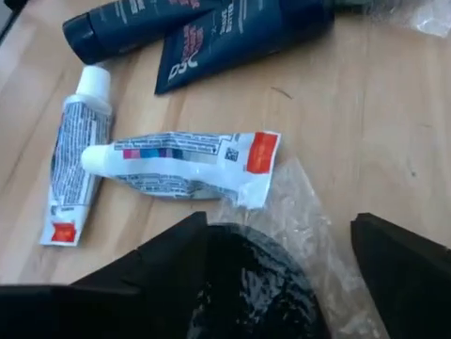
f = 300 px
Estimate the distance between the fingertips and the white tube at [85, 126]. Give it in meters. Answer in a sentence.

The gap from the gripper tips to the white tube at [85, 126] is around 0.117 meters.

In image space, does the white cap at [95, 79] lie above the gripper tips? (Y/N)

Y.

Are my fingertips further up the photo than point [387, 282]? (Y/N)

Y.

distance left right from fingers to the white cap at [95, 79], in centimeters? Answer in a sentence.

The lateral move that lines the hand up with the white cap at [95, 79] is 9.7 centimeters left.

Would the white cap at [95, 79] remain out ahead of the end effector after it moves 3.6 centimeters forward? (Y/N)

Y

